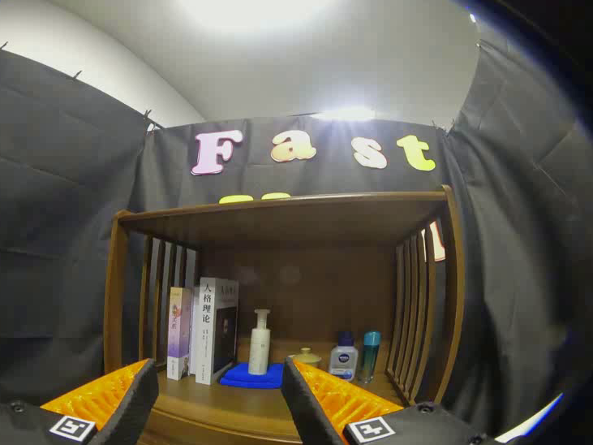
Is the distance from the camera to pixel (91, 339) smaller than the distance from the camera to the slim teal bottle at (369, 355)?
No.
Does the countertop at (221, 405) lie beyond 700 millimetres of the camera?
No.
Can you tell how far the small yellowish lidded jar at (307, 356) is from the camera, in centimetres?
Maybe 51.9 centimetres.
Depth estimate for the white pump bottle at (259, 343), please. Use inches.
20.4 inches, roughly.
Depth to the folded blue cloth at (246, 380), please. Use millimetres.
Approximately 440 millimetres.
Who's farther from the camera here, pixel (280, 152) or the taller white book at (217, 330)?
Pixel (280, 152) is further.
